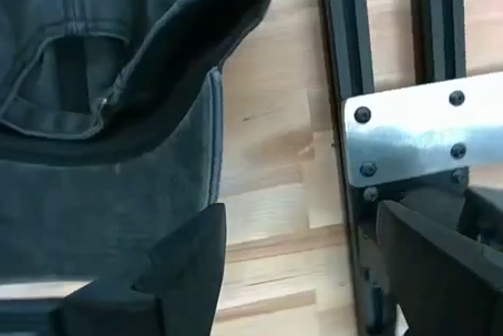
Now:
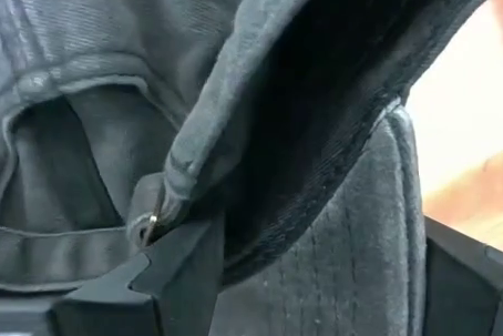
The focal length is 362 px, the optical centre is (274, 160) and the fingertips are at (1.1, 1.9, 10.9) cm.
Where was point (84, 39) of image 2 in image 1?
[106, 10]
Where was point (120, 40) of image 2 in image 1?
[125, 16]
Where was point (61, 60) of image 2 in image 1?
[93, 20]
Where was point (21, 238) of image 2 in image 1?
[28, 107]
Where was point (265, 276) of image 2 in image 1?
[154, 153]
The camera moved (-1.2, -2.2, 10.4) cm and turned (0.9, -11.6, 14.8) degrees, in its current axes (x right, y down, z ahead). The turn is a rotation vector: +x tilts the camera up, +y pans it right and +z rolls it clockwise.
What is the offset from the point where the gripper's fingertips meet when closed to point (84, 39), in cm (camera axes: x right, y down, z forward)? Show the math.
Same point in image 1: (106, 10)
Lens distortion: small
Corrected for the turn = (106, 10) rotated by (-0.9, 11.6, -14.8) degrees = (160, 63)
Disparity in x = 160 − 84 = 76 px
Pixels from centre = 160 − 274 = -114 px
Depth = (focal length × move right − pixels from centre × move ahead) ÷ disparity = (362 × (-1.2) − (-114) × 10.4) ÷ 76 = (-434.4 − (-1185.6)) ÷ 76 = 751.2 ÷ 76 = 9.9 cm
Right of the camera = (x − centre x) × depth ÷ focal length = (84 − 274) × 9.9 ÷ 362 = -5.2 cm
Down from the camera = (y − centre y) × depth ÷ focal length = (39 − 160) × 9.9 ÷ 362 = -3.3 cm
Offset = (right, down, depth) − fingertips = (-5.2, -3.3, 9.9) − (1.1, 1.9, 10.9) = (-6.3, -5.2, -1.0) cm
Would closing now pinch that exact spot? no
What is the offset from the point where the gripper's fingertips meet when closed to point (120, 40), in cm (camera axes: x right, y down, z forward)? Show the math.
Same point in image 1: (125, 16)
Lens distortion: small
Corrected for the turn = (125, 16) rotated by (-0.9, 11.6, -14.8) degrees = (177, 63)
Disparity in x = 177 − 120 = 57 px
Pixels from centre = 177 − 274 = -97 px
Depth = (focal length × move right − pixels from centre × move ahead) ÷ disparity = (362 × (-1.2) − (-97) × 10.4) ÷ 57 = (-434.4 − (-1008.8)) ÷ 57 = 574.4 ÷ 57 = 10.1 cm
Right of the camera = (x − centre x) × depth ÷ focal length = (120 − 274) × 10.1 ÷ 362 = -4.3 cm
Down from the camera = (y − centre y) × depth ÷ focal length = (40 − 160) × 10.1 ÷ 362 = -3.3 cm
Offset = (right, down, depth) − fingertips = (-4.3, -3.3, 10.1) − (1.1, 1.9, 10.9) = (-5.4, -5.2, -0.8) cm
Would closing now pinch that exact spot? no
